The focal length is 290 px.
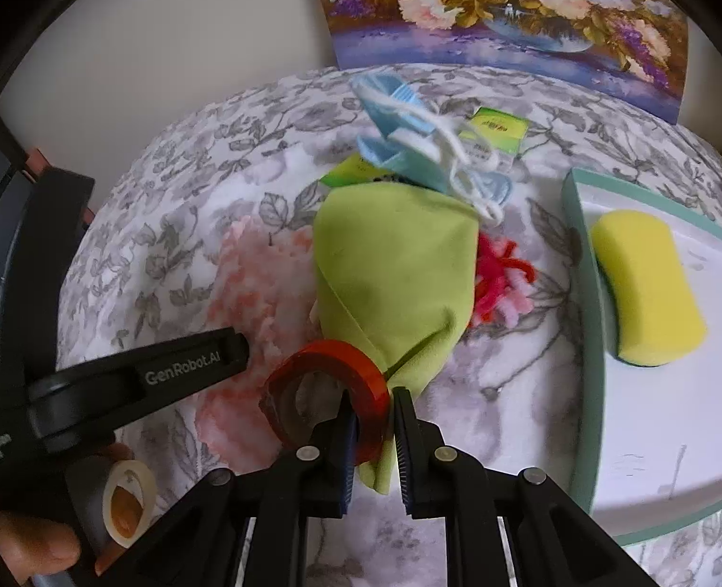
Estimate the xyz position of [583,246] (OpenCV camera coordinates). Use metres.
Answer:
(0.132, -0.032, 0.137)

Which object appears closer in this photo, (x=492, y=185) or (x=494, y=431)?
(x=494, y=431)

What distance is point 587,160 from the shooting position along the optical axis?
0.626ft

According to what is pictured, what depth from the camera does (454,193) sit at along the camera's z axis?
0.122 metres

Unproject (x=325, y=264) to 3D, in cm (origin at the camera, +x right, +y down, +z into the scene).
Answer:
(-1.6, -1.3, 13.1)

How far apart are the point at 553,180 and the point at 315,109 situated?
28.4 centimetres

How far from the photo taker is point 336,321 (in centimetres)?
12.6

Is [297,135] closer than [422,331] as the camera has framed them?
No

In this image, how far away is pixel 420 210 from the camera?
13.0 centimetres

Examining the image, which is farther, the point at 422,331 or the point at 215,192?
the point at 215,192

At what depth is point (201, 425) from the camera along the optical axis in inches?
5.57

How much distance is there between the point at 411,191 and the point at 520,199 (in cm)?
10.9

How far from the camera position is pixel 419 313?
11.8cm

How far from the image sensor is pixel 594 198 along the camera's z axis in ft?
0.533

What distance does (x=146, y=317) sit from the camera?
0.220m

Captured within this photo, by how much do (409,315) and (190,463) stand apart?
17.7 cm

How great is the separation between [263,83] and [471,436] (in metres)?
0.623

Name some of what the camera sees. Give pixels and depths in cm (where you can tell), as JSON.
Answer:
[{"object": "red tape roll", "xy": [329, 390]}, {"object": "yellow sponge", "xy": [647, 290]}, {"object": "lime-green cloth", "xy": [395, 275], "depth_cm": 12.3}, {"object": "flower painting", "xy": [509, 28]}, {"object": "teal-rimmed white tray", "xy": [644, 437]}, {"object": "blue face mask", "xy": [405, 128], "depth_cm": 11.1}]
